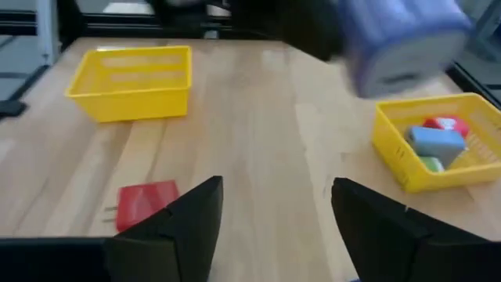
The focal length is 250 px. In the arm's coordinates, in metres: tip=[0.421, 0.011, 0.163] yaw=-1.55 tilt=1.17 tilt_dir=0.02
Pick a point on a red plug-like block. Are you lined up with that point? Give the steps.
Red plug-like block: pixel (448, 122)
Going straight down, the gripper lands: below the picture
Gap right in the picture ≈ 0.243 m
Gap up in the picture ≈ 0.188 m
Picture right, in the arm's axes = (cos(yaw), sin(yaw)) = (cos(-1.55), sin(-1.55)) = (0.021, -1.000)
Picture up, in the arm's axes = (-sin(yaw), cos(yaw)) = (1.000, 0.021)
Move = gap right × picture right + gap up × picture up = 0.243 × (0.021, -1.000) + 0.188 × (1.000, 0.021) = (0.193, -0.239) m
Goal = tip + move = (0.421, 0.011) + (0.193, -0.239) = (0.614, -0.228) m
Length of the move = √(0.193² + (-0.239)²) = 0.307 m
Lined up (within 0.02 m)? 0.307 ≥ 0.02, so no
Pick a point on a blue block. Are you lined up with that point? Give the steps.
Blue block: pixel (437, 143)
Going straight down, the gripper lands: below the picture
Gap right in the picture ≈ 0.200 m
Gap up in the picture ≈ 0.140 m
Picture right, in the arm's axes = (cos(yaw), sin(yaw)) = (cos(-1.55), sin(-1.55)) = (0.021, -1.000)
Picture up, in the arm's axes = (-sin(yaw), cos(yaw)) = (1.000, 0.021)
Move = gap right × picture right + gap up × picture up = 0.200 × (0.021, -1.000) + 0.140 × (1.000, 0.021) = (0.144, -0.197) m
Goal = tip + move = (0.421, 0.011) + (0.144, -0.197) = (0.565, -0.186) m
Length of the move = √(0.144² + (-0.197)²) = 0.244 m
Lined up (within 0.02 m)? 0.244 ≥ 0.02, so no
